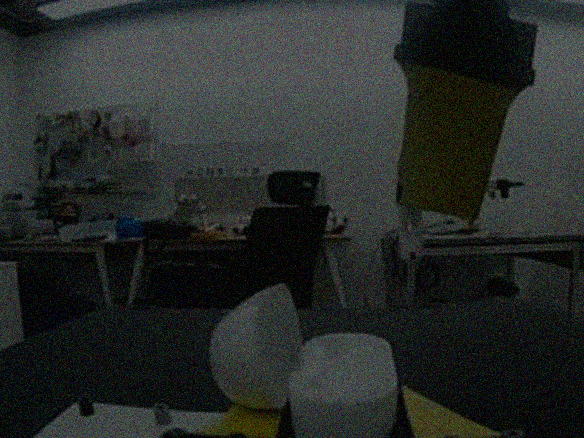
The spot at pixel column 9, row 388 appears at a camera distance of 1.1ft.
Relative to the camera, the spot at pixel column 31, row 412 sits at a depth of 1.0ft.
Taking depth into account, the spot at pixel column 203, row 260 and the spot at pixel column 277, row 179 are 3.0ft apart.
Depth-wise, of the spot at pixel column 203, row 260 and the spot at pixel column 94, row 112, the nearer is the spot at pixel column 203, row 260.
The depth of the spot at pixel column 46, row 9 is 9.5ft.
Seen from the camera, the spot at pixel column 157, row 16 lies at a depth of 10.9ft.
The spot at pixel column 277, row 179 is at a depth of 6.8ft.
